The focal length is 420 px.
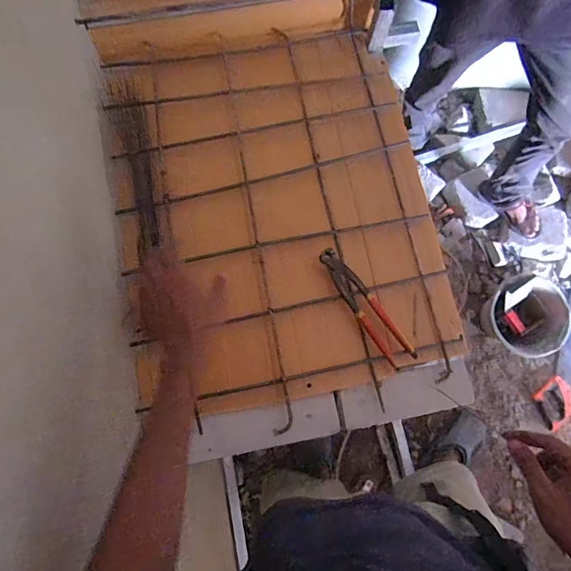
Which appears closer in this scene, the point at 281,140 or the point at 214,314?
the point at 214,314

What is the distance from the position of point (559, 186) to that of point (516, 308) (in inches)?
23.39

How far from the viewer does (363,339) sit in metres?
0.683

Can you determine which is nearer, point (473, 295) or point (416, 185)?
point (416, 185)

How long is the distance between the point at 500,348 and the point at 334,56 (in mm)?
1096

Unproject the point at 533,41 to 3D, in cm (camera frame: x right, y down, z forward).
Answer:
(56.5, -55.7, 96.4)

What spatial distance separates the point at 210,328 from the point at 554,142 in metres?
1.068

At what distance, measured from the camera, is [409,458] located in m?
1.322

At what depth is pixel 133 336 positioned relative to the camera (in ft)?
2.119

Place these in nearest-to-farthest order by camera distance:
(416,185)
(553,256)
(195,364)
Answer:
(195,364) → (416,185) → (553,256)

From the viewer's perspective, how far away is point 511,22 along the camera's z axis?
0.921 m

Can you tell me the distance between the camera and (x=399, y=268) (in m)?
0.715

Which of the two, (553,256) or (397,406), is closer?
(397,406)

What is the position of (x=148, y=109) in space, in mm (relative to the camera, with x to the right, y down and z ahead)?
(-254, -325, 780)

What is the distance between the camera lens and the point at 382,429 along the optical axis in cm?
135.6

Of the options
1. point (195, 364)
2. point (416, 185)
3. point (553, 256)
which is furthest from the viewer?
point (553, 256)

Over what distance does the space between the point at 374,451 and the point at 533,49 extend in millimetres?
1173

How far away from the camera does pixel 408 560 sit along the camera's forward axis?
1.399 ft

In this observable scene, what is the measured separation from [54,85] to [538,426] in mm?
1608

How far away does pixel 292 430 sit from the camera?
68.4 centimetres

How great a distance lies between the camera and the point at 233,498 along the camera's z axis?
1.291 meters

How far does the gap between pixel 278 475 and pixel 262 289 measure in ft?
2.854

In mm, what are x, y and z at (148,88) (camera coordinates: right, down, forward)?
(-258, -371, 796)
